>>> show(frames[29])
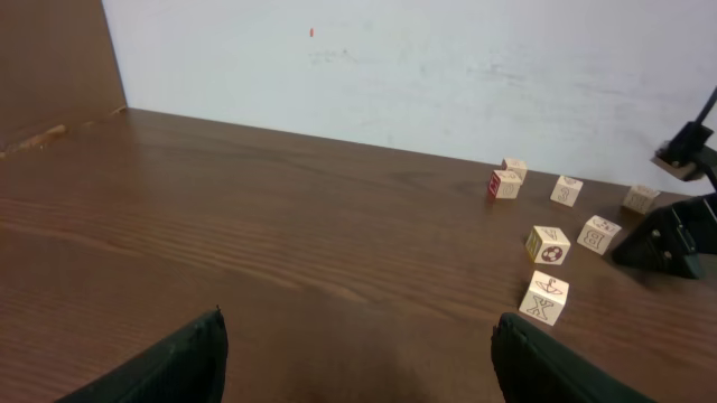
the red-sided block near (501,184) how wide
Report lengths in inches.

1.6 inches

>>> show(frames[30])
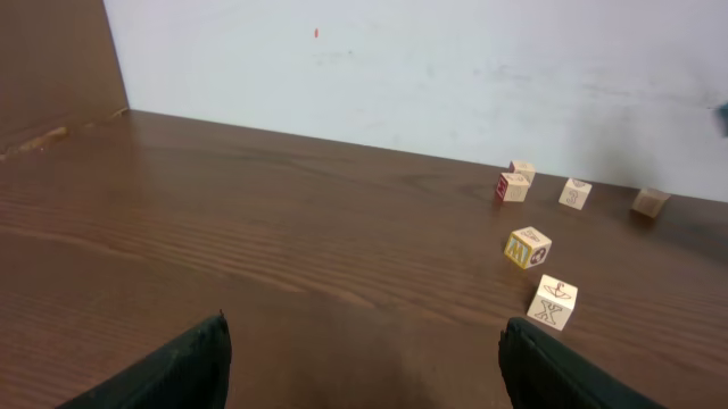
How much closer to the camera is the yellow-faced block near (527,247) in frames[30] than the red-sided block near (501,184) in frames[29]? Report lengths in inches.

4.4 inches

